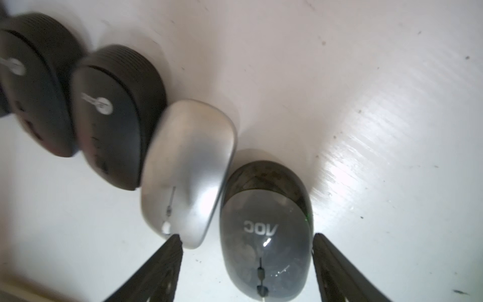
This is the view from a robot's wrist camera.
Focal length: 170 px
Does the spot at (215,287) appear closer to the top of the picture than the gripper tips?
no
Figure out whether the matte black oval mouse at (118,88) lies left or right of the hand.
left
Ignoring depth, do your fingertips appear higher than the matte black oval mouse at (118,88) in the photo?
no
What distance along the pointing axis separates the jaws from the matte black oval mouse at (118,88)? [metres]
0.039
